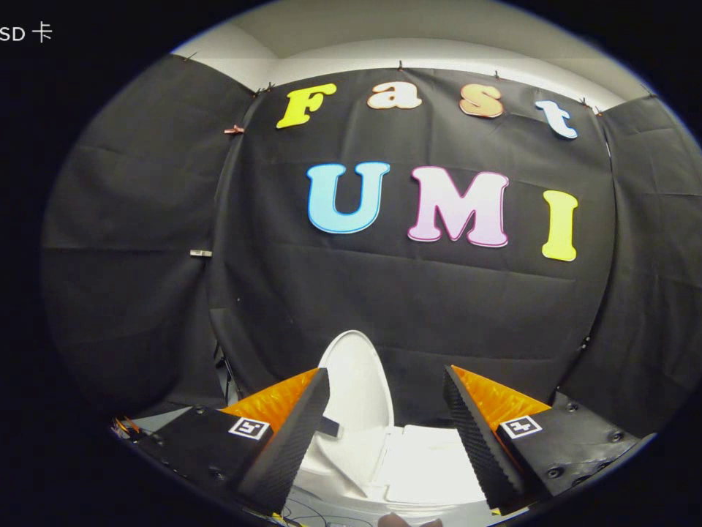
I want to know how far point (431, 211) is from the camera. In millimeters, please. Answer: 838
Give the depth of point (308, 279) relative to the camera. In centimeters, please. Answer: 101.7
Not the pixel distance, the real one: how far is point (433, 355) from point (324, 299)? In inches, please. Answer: 21.2
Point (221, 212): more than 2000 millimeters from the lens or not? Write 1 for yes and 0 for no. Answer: 0
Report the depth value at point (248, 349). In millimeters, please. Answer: 1178
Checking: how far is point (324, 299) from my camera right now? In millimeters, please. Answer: 1003
